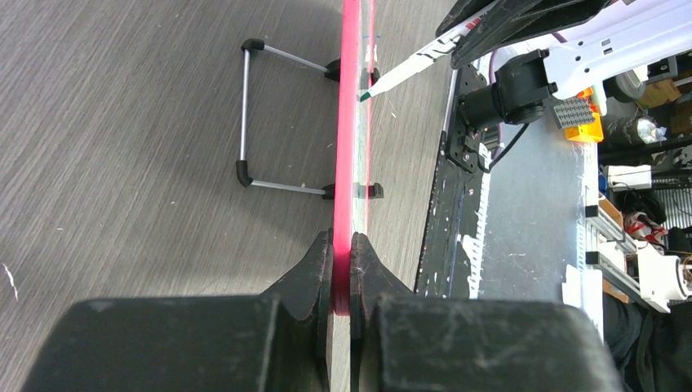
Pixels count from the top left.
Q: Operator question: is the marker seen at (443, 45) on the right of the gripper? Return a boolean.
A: true
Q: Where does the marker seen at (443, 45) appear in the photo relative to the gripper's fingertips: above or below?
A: above
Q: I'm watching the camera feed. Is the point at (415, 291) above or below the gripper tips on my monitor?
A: below
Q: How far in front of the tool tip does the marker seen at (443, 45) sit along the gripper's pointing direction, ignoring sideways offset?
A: about 10.4 centimetres
